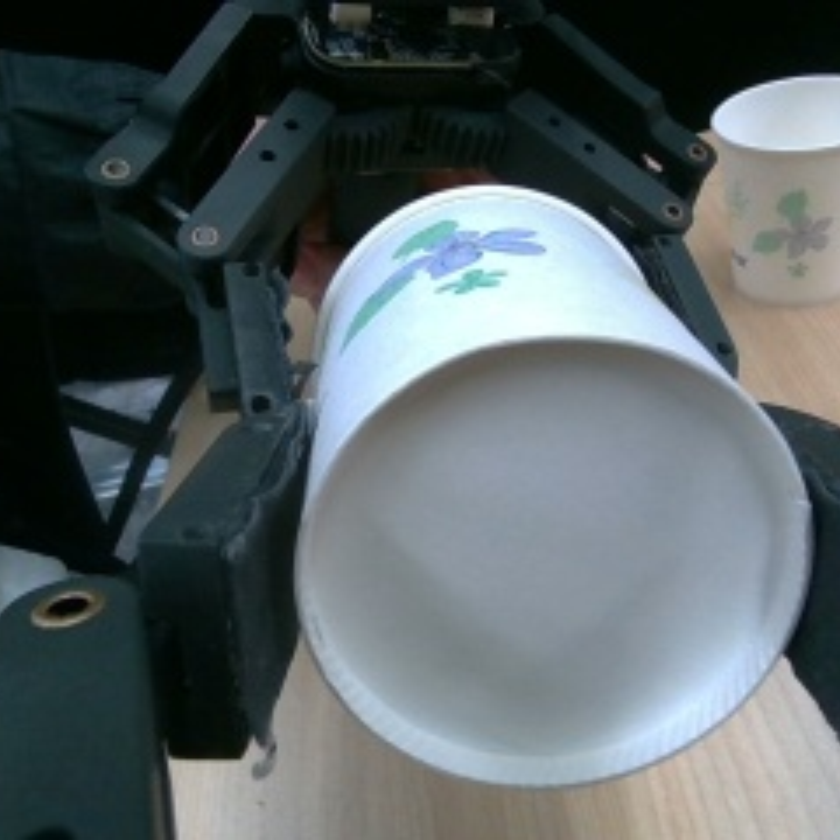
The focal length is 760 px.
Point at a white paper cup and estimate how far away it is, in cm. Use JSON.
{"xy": [554, 551], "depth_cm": 7.6}
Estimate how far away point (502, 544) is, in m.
0.075
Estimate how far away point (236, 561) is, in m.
0.066
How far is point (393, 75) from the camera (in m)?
0.164
